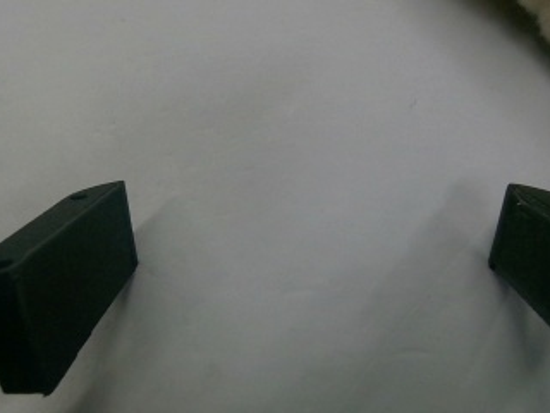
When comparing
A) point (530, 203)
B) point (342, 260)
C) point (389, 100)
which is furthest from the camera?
point (389, 100)

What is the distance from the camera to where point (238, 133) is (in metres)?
0.114

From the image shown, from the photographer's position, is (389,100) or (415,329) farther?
(389,100)

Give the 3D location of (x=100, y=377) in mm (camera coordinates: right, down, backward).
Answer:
(-40, 39, -86)

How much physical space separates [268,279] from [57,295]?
48 millimetres

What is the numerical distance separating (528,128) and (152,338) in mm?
125

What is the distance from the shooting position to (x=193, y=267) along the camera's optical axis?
0.097 meters

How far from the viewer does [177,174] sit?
4.26 inches

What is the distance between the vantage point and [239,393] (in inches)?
3.33

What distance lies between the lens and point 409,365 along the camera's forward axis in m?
0.086

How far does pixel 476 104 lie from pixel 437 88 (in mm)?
13

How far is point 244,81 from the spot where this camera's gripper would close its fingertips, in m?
0.050

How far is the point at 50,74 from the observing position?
124mm

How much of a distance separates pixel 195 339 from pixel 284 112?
0.070 metres

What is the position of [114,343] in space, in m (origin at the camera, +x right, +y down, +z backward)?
(-0.038, 0.032, -0.090)

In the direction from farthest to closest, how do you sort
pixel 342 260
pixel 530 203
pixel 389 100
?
pixel 389 100 > pixel 342 260 > pixel 530 203

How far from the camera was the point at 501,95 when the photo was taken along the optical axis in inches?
4.70

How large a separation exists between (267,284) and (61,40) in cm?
11.1

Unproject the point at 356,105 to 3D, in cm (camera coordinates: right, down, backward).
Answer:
(2.6, -3.2, -11.8)

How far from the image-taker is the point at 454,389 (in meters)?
0.084

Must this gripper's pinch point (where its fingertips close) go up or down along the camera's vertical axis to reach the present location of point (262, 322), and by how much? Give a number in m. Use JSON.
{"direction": "down", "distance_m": 0.026}

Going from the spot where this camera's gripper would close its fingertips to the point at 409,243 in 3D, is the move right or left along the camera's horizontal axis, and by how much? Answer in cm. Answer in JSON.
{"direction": "right", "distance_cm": 2.2}

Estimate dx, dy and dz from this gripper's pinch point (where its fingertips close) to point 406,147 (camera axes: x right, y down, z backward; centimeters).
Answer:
(2.6, -2.0, 0.0)

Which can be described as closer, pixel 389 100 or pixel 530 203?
pixel 530 203

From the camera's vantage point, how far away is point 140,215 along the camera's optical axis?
0.339 ft

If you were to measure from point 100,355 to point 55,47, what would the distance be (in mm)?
103

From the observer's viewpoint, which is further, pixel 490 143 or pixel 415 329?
pixel 490 143
